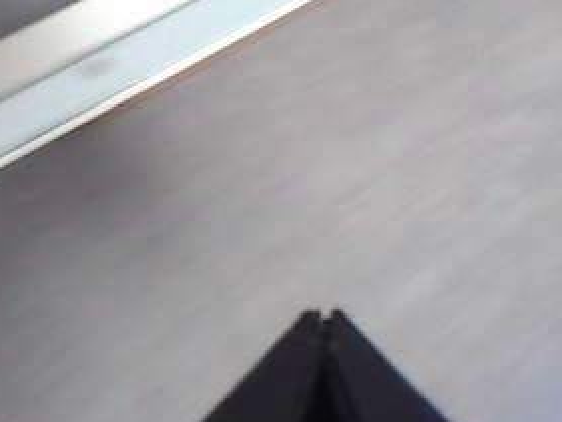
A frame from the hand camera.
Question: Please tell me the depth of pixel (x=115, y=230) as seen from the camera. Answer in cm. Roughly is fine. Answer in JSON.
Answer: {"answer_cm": 36}

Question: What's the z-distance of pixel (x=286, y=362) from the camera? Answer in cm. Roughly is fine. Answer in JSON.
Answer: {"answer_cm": 11}

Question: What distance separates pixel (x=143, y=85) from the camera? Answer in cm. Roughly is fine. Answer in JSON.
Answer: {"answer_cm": 33}

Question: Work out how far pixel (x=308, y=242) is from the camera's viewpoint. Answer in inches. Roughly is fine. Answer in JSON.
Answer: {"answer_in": 15}

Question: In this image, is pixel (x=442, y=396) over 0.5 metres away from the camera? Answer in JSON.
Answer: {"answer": false}

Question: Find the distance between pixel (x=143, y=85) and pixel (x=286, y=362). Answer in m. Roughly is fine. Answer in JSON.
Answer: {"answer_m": 0.23}

